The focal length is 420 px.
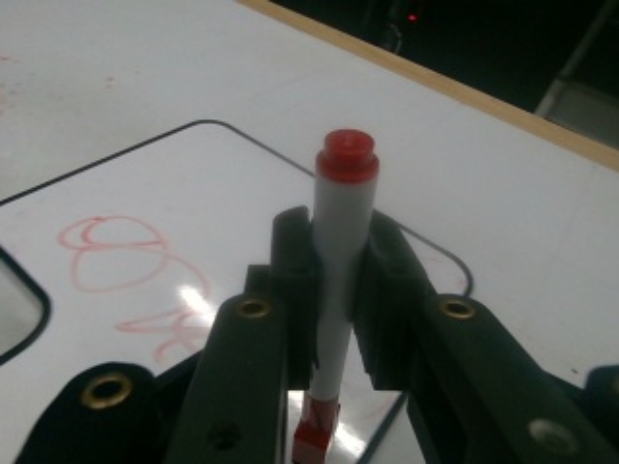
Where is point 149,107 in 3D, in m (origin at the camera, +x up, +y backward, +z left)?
(0.089, -0.296, 0.114)

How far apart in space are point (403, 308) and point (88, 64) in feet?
1.143

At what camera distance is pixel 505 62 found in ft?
5.097

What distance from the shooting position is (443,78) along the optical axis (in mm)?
484

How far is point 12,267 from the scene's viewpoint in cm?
18.0

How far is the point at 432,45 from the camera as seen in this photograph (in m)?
1.756

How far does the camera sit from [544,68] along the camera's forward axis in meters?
1.454

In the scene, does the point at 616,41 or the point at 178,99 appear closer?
the point at 178,99

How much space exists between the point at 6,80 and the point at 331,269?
320mm

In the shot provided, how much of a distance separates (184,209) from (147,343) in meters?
0.081

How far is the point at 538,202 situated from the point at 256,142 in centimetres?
20.0

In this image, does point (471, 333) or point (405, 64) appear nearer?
point (471, 333)

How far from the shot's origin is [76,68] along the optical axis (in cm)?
31.8

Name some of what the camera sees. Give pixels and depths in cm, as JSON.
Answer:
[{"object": "white marker", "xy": [335, 261], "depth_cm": 8.6}]

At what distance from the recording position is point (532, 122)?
0.441m

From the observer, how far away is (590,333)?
0.218m

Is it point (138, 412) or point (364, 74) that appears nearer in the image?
point (138, 412)

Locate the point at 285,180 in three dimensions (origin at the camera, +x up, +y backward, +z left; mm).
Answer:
(32, -260, 15)
